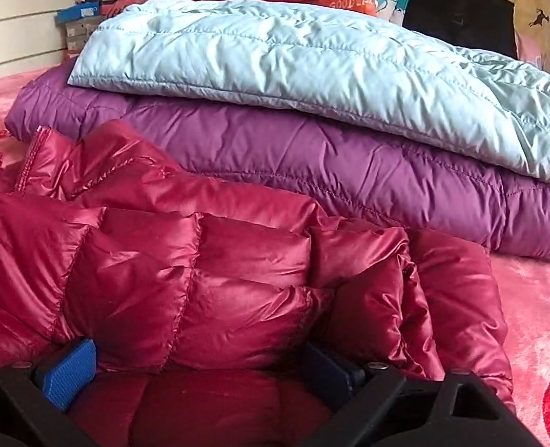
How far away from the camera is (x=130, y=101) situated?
26.2 centimetres

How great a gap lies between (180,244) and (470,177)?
7.99 inches

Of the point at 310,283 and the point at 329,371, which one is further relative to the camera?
the point at 310,283

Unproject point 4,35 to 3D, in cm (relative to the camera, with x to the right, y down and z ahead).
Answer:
(-156.4, -121.9, 168.4)

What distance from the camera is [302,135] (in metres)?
0.245

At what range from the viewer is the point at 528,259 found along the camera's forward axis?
0.838ft

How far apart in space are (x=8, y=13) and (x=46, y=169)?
2.437 m

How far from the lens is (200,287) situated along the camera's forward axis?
0.426 feet

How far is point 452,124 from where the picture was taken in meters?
0.225

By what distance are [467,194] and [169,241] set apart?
198 mm

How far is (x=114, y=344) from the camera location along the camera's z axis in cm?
12.3

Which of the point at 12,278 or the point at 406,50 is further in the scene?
the point at 406,50

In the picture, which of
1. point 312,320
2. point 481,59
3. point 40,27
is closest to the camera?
point 312,320

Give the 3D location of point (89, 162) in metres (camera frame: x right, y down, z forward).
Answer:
(-0.100, -0.035, 0.189)

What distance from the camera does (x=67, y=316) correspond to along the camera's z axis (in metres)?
0.123

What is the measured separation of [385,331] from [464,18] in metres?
1.169

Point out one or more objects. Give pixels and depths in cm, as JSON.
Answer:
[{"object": "folded purple jacket", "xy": [324, 177], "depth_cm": 24.0}, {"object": "light blue jacket", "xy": [324, 74], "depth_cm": 23.0}]

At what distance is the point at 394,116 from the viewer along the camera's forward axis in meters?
0.228
